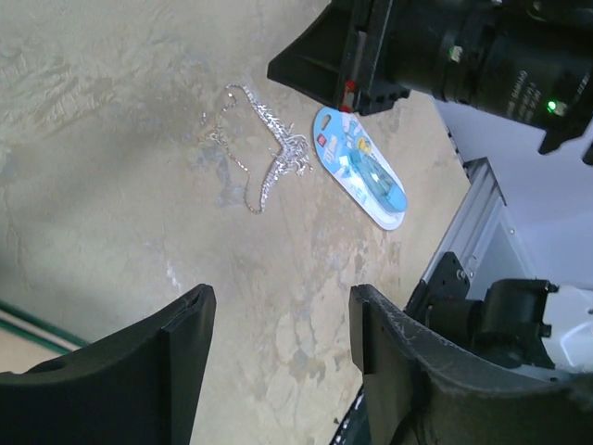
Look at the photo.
real distance the spot at pixel column 333, row 299 to the spot at pixel column 290, row 132 = 0.173 m
3D dist the spot at pixel column 368, row 56 to the spot at pixel column 574, row 198 = 0.533 m
depth of the spot at pixel column 120, row 319 = 0.276 m
